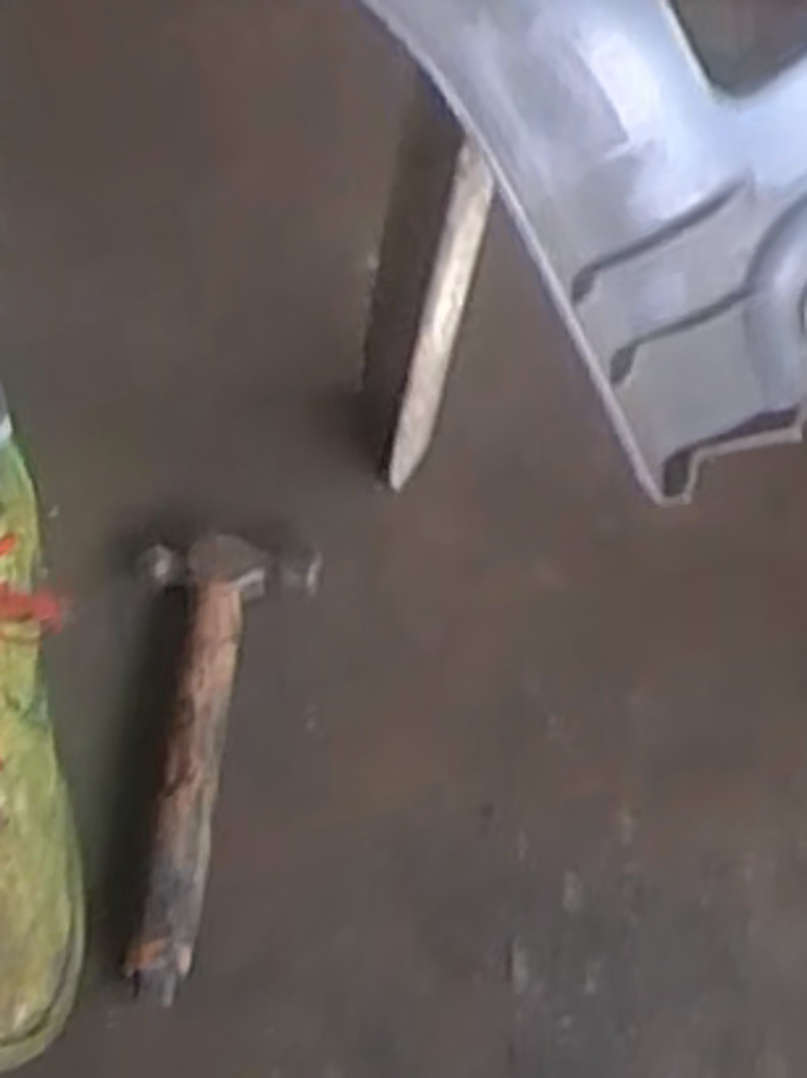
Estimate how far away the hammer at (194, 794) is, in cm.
63.7
